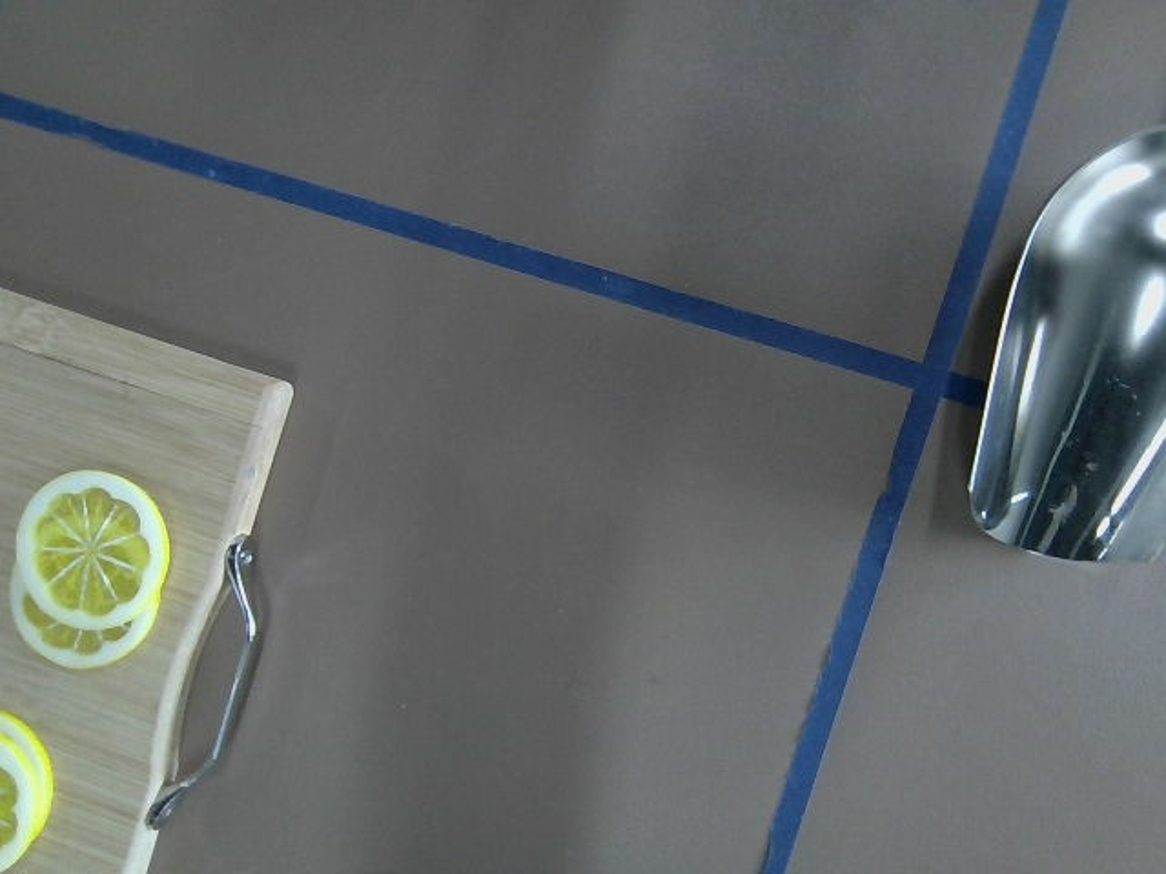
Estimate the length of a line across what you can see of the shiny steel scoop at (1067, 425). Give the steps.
Physical span ≈ 12.6 cm
Opposite edges: (1067, 181), (1067, 558)
Apparent span = 558 - 181 = 377 px
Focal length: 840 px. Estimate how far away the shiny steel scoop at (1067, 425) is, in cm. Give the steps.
Depth = focal length * physical span / apparent span = 840 * 12.6 / 377 = 28.1 cm
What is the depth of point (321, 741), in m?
0.326
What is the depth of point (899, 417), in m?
0.307
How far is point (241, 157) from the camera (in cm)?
32.7
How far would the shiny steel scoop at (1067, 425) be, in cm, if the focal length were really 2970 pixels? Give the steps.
Depth = focal length * physical span / apparent span = 2970 * 12.6 / 377 = 99.3 cm
